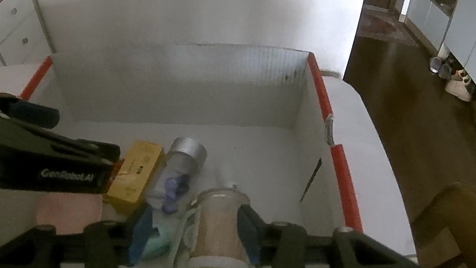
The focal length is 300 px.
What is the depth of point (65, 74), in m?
0.308
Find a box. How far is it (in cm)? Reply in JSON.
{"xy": [143, 158], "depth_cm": 28.6}
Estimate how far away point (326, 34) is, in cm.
103.8
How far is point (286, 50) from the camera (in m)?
0.264
